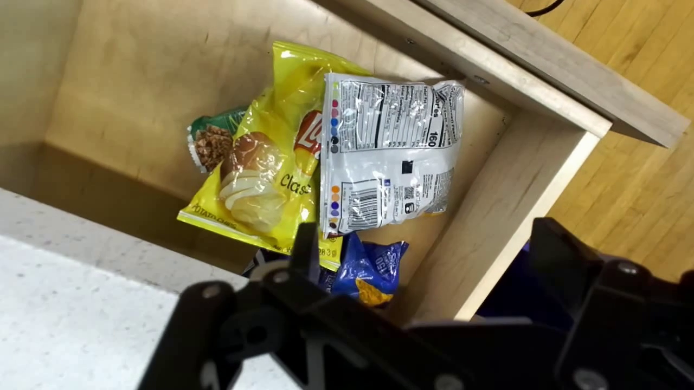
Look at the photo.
Does the yellow chip bag near (287, 145) or the blue bag near (372, 265) sit farther from the camera?
the blue bag
What's the range from the camera to the small green packet near (217, 141)?
about 314 mm
Give me the depth of the silver-backed bag near (390, 154).
about 306 mm
The silver-backed bag near (390, 154) to the blue bag near (372, 265), how far?
about 99 mm
I need the depth offset of the spot at (425, 266) relative to the spot at (534, 204), please.
about 102 mm
How far off is the spot at (437, 207) from whoever took this picture?
about 352 mm
Which is nearer to the camera, would you say: the spot at (43, 283) or the spot at (557, 19)?
the spot at (43, 283)
